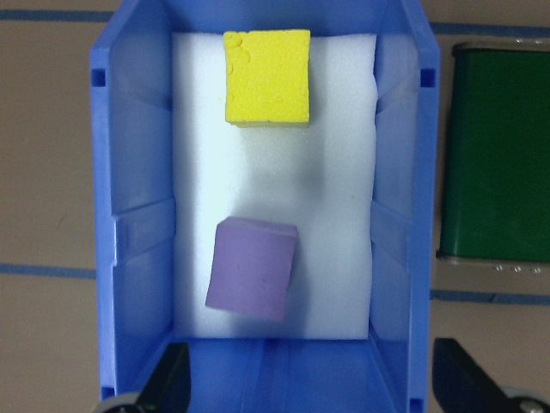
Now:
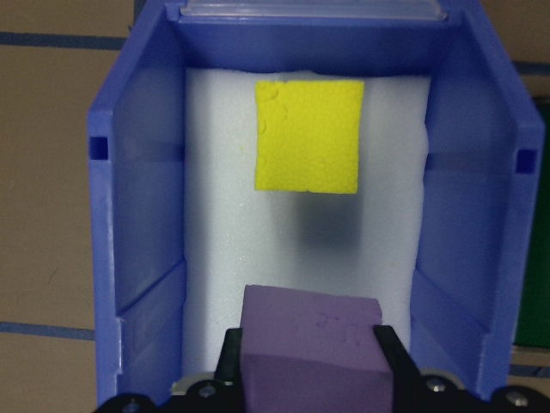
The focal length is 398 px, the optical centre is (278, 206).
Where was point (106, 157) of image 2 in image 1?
[103, 85]
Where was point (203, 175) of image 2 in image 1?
[187, 124]
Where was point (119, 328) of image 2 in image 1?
[114, 224]
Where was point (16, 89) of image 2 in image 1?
[29, 59]
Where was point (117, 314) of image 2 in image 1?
[112, 214]
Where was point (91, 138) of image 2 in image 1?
[92, 71]
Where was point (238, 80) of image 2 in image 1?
[215, 41]
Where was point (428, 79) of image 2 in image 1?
[374, 37]
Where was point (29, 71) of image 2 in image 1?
[40, 44]
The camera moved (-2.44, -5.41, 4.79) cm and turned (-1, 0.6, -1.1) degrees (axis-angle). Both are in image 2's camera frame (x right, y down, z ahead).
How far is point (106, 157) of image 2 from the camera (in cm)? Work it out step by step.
Same point in image 1: (103, 85)
Lens distortion: small
Without the rotation = (103, 85) rotated by (1, -0.6, 1.1) degrees = (99, 73)
Parallax in y = 73 - 157 = -84 px
Pixels from centre = 73 - 206 = -133 px
Depth = (focal length · move down - pixels from centre · move ahead) / parallax = (398 · (-5.41) - (-133) · 4.79) / (-84) = (-2153.18 - (-637.07)) / (-84) = -1516.11 / (-84) = 18.0 cm
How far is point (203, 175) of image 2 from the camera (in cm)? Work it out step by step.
Same point in image 1: (187, 124)
Lens distortion: small
Without the rotation = (187, 124) rotated by (1, -0.6, 1.1) degrees = (184, 115)
Parallax in y = 115 - 175 = -60 px
Pixels from centre = 115 - 206 = -91 px
Depth = (focal length · move down - pixels from centre · move ahead) / parallax = (398 · (-5.41) - (-91) · 4.79) / (-60) = (-2153.18 - (-435.89)) / (-60) = -1717.29 / (-60) = 28.6 cm
